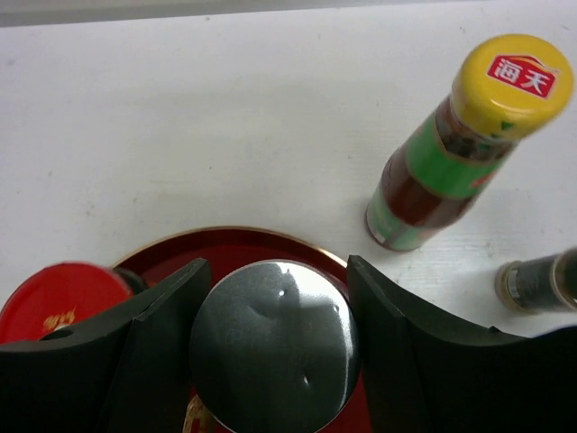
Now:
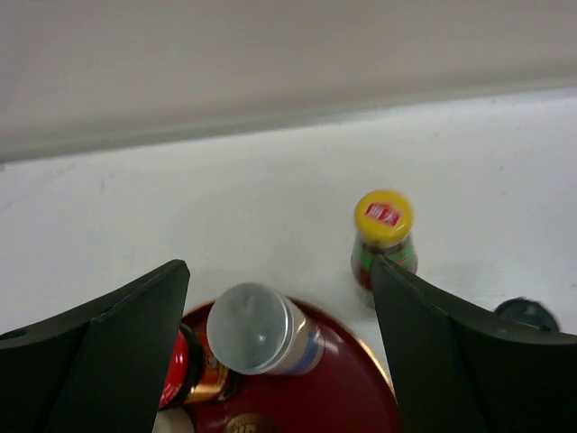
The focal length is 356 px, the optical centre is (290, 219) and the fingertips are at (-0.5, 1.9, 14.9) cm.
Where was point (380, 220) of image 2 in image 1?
[518, 86]
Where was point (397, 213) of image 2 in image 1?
[548, 76]
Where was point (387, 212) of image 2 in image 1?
[529, 73]
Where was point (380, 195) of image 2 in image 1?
[513, 43]
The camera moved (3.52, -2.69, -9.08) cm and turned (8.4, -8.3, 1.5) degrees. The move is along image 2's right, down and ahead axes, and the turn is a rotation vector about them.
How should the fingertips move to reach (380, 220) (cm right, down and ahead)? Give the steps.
Match in image 1: (518, 86)
Lens distortion: small
With the camera's turn undone = (518, 86) rotated by (-8.4, 8.3, -1.5) degrees = (582, 125)
Disparity in x = 582 - 380 = 202 px
Pixels from centre = 582 - 290 = 292 px
Depth = (focal length * move right - pixels from centre * move ahead) / disparity = (356 * 3.52 - 292 * (-9.08)) / 202 = (1253.12 - (-2651.36)) / 202 = 3904.48 / 202 = 19.3 cm
Right of the camera = (x - centre x) * depth / focal length = (380 - 290) * 19.3 / 356 = 4.9 cm
Down from the camera = (y - centre y) * depth / focal length = (220 - 219) * 19.3 / 356 = 0.1 cm
Offset = (right, down, depth) - fingertips = (4.9, 0.1, 19.3) - (-0.5, 1.9, 14.9) = (5.4, -1.8, 4.4) cm
If I closed now, would that point be between the fingertips? no
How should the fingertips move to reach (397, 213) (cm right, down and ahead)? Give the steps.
Match in image 1: (548, 76)
Lens distortion: small
With the camera's turn undone = (548, 76) rotated by (-8.4, 8.3, -1.5) degrees = (616, 112)
Disparity in x = 616 - 397 = 219 px
Pixels from centre = 616 - 290 = 326 px
Depth = (focal length * move right - pixels from centre * move ahead) / disparity = (356 * 3.52 - 326 * (-9.08)) / 219 = (1253.12 - (-2960.08)) / 219 = 4213.2 / 219 = 19.2 cm
Right of the camera = (x - centre x) * depth / focal length = (397 - 290) * 19.2 / 356 = 5.8 cm
Down from the camera = (y - centre y) * depth / focal length = (213 - 219) * 19.2 / 356 = -0.3 cm
Offset = (right, down, depth) - fingertips = (5.8, -0.3, 19.2) - (-0.5, 1.9, 14.9) = (6.3, -2.2, 4.3) cm
If I closed now, would that point be between the fingertips? no
